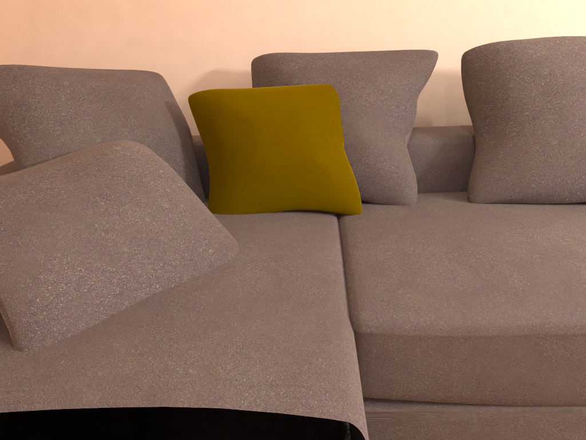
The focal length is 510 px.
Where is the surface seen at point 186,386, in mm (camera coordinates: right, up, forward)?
(-192, -299, 914)

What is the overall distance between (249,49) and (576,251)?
63.9 inches

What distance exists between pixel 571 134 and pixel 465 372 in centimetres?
99

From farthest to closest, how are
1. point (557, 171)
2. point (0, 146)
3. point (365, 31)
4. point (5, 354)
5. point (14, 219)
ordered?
point (0, 146), point (365, 31), point (557, 171), point (14, 219), point (5, 354)

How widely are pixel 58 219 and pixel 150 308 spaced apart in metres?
0.30

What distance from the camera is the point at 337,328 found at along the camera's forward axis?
3.69ft

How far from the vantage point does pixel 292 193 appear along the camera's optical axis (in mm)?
1774

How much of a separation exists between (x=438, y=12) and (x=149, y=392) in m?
2.04

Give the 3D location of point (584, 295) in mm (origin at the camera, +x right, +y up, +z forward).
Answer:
(685, -177, 1193)

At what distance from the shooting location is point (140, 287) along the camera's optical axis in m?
1.21

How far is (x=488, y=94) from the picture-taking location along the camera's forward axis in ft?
6.10

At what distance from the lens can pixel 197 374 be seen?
94 centimetres

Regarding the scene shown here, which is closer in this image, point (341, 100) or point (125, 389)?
point (125, 389)

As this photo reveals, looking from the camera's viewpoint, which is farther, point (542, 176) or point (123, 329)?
point (542, 176)

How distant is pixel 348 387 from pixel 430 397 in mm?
371

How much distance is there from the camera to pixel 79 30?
2347mm

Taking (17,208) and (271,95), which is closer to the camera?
(17,208)

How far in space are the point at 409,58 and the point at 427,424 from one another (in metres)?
1.36

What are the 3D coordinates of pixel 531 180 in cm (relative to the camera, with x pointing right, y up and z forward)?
(83, 14, 176)

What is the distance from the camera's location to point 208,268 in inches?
53.0

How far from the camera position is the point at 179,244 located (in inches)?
51.7

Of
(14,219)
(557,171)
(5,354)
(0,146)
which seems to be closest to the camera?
(5,354)

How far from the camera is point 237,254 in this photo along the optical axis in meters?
1.44
